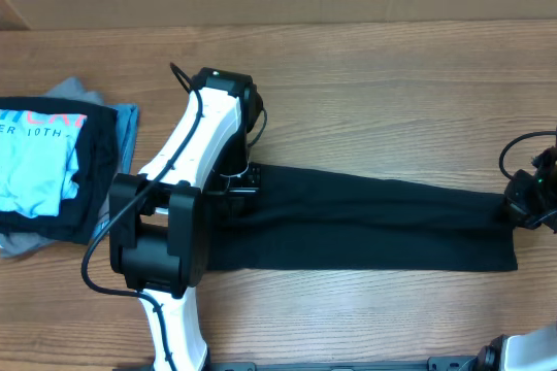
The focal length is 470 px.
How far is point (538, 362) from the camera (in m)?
0.579
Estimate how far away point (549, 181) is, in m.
0.696
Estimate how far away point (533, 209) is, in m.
0.738
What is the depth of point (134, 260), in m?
0.511
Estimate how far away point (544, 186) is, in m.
0.715
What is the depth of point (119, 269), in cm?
51.9
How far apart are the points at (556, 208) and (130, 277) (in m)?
0.604
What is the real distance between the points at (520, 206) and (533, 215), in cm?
2.5
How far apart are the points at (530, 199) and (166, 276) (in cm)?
54.9
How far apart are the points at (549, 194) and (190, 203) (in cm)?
52.2
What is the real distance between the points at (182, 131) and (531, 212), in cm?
54.3
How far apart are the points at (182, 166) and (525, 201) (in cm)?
53.2
